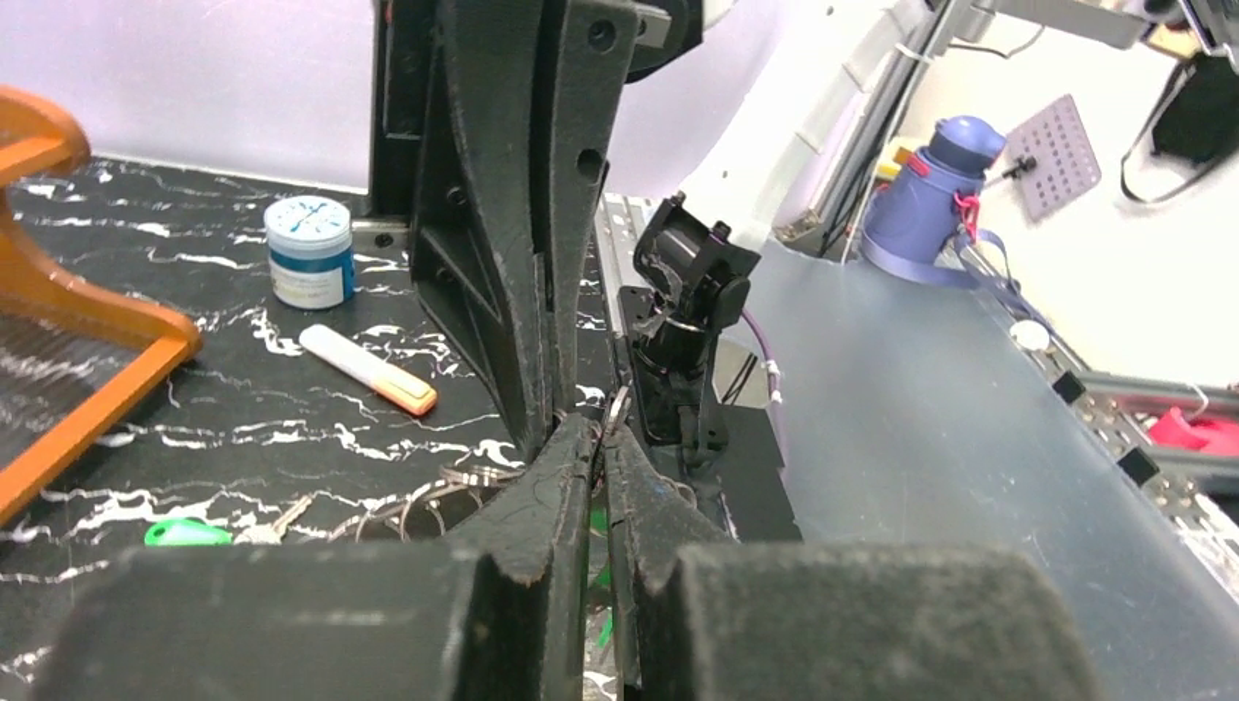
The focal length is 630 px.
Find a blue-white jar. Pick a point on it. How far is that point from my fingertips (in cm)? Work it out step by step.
Where the fingertips would meet: at (597, 432), depth ≈ 14.9 cm
Blue-white jar: at (307, 219), depth ≈ 49.5 cm
Ahead = object depth - fingertip depth = 49.5 - 14.9 = 34.6 cm
Right of the fingertips ≈ -23.4 cm
Down from the fingertips ≈ -12.6 cm
Straight-line distance = √(ahead² + right² + down²) = √(34.6² + (-23.4)² + (-12.6)²) = 43.6 cm
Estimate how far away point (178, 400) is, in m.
0.426
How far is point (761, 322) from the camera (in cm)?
66.1
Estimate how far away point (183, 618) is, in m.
0.031
